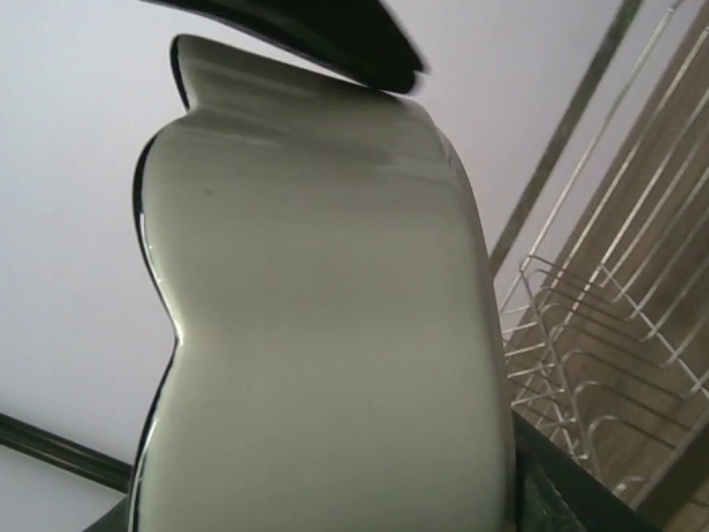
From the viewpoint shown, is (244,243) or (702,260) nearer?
(244,243)

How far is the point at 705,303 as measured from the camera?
1.123 feet

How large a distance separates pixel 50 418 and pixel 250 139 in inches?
34.16

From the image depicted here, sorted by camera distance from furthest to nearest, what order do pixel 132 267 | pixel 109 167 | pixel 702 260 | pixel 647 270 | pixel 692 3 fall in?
1. pixel 132 267
2. pixel 109 167
3. pixel 692 3
4. pixel 647 270
5. pixel 702 260

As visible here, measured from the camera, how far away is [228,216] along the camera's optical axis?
0.197 ft

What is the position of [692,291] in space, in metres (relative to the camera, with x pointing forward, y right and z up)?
(0.360, 0.234, -0.018)

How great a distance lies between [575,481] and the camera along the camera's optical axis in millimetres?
61

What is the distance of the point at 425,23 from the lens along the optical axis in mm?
538

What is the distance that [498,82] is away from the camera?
553mm

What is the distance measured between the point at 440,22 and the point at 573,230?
0.27 meters

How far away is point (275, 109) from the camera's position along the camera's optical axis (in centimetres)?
7.1

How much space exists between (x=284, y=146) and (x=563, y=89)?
0.56m

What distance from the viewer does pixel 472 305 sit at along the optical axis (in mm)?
69

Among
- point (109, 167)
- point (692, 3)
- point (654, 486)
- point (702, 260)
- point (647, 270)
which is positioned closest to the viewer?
point (654, 486)

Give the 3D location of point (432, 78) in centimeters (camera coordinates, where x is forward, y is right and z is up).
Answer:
(55.8, 8.4, 20.0)

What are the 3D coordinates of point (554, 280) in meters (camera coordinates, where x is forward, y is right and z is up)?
(0.587, 0.224, -0.016)

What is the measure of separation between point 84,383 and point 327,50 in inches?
31.35

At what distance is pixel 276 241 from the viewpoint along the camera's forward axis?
6.1 cm

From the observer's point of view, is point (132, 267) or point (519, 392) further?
point (132, 267)

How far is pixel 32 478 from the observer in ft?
2.47

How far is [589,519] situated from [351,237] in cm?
4.0

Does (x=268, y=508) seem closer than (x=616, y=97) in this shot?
Yes

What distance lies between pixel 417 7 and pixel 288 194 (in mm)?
540
